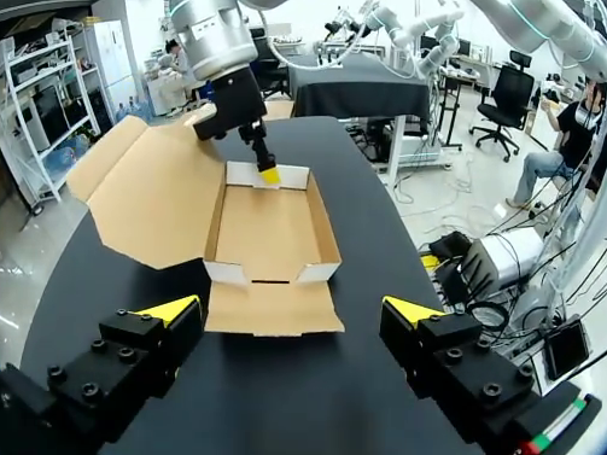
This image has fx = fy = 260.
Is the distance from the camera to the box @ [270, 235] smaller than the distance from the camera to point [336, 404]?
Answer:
No.
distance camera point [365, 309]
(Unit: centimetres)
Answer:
29.9 centimetres.
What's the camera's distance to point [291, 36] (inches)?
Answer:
142.1 inches.
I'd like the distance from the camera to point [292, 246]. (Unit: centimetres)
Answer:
34.4 centimetres.
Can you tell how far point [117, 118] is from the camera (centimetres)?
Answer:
283.7 centimetres.
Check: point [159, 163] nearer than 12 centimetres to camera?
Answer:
No.
